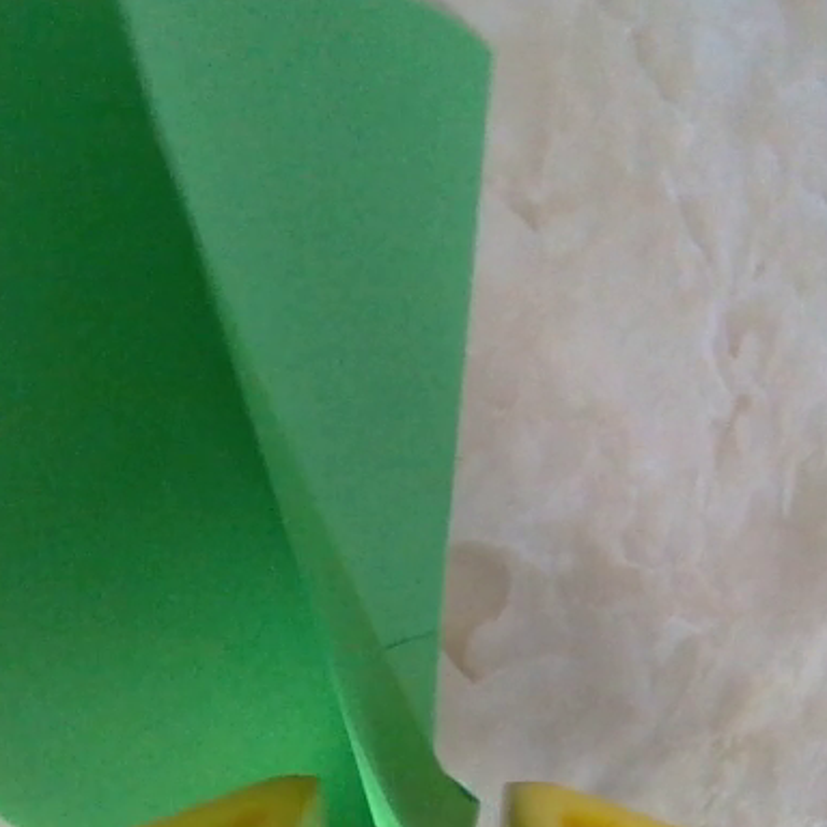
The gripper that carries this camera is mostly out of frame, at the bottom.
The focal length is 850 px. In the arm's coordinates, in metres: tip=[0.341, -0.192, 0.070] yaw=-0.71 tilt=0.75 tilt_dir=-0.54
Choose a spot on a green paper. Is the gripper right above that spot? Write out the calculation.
Green paper: at (141, 580)
Spot straight below the gripper: (174, 645)
Gap right in the picture ≈ -0.004 m
Gap up in the picture ≈ 0.012 m
Picture right, in the arm's axes = (cos(yaw), sin(yaw)) = (cos(-0.71), sin(-0.71)) = (0.758, -0.652)
Picture up, in the arm's axes = (-sin(yaw), cos(yaw)) = (0.652, 0.758)
Move = gap right × picture right + gap up × picture up = -0.004 × (0.758, -0.652) + 0.012 × (0.652, 0.758) = (0.005, 0.012) m
Goal = tip + move = (0.341, -0.192) + (0.005, 0.012) = (0.346, -0.180) m
Distance to move = √(0.005² + 0.012²) = 0.013 m
Lined up (within 0.02 m)? 0.013 < 0.02, so yes
